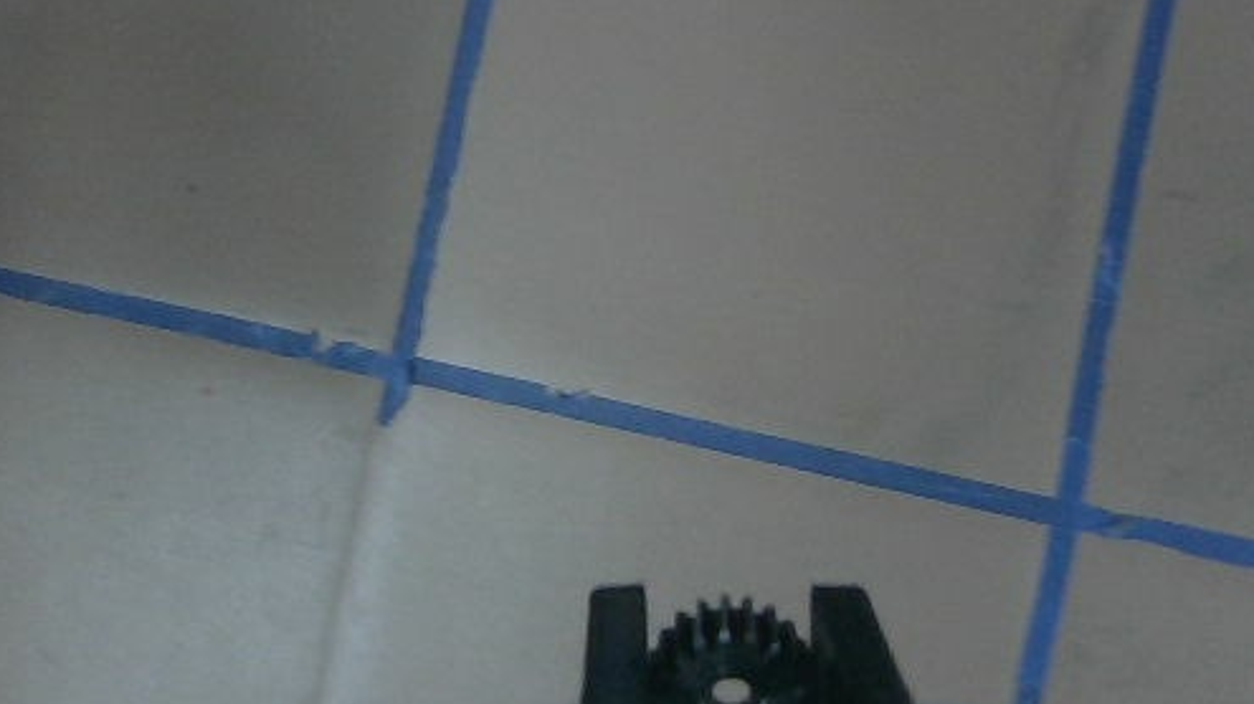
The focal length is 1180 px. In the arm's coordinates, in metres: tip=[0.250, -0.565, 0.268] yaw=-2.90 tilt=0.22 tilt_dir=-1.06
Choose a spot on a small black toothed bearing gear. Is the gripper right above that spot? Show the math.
Small black toothed bearing gear: at (728, 669)
Going straight down, the gripper lands at: (727, 662)
Gap right in the image ~ 0.000 m
Gap up in the image ~ 0.003 m
Image right, in the arm's axes = (cos(yaw), sin(yaw)) = (cos(-2.90), sin(-2.90)) = (-0.971, -0.239)
Image up, in the arm's axes = (-sin(yaw), cos(yaw)) = (0.239, -0.971)
Move = gap right * image right + gap up * image up = 0.000 * (-0.971, -0.239) + 0.003 * (0.239, -0.971) = (0.001, -0.003) m
Target = tip + move = (0.250, -0.565) + (0.001, -0.003) = (0.251, -0.568) m
Length of the move = sqrt(0.001**2 + (-0.003)**2) = 0.003 m
Lined up (within 0.02 m)? 0.003 < 0.02, so yes
